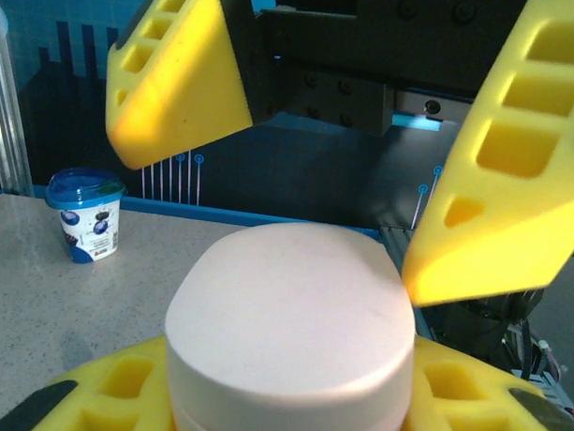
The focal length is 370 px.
How far back is the spot at <52, 301> relative to the spot at <428, 357>, as seen by the camera?
36 cm

Is the spot at <421, 377> nearer the camera than the spot at <180, 60>, or is it the reverse?
The spot at <421, 377>

How far away does the spot at <91, 117> sit from the point where this was shot?
67 cm

